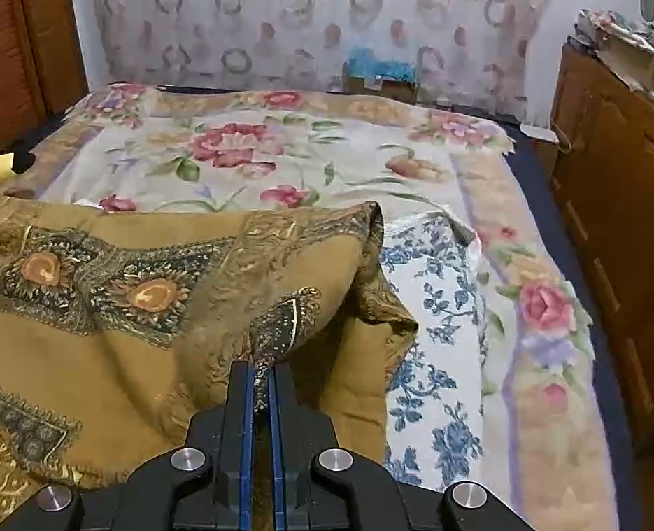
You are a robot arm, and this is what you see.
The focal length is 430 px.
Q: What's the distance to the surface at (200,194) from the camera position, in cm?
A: 102.7 centimetres.
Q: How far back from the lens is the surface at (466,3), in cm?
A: 160.0 centimetres.
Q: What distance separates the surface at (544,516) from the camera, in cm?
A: 46.9 centimetres.
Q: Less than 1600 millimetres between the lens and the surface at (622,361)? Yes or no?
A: Yes.
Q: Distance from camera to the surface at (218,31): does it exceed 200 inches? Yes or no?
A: No.
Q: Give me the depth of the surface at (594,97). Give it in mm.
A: 1416 millimetres.
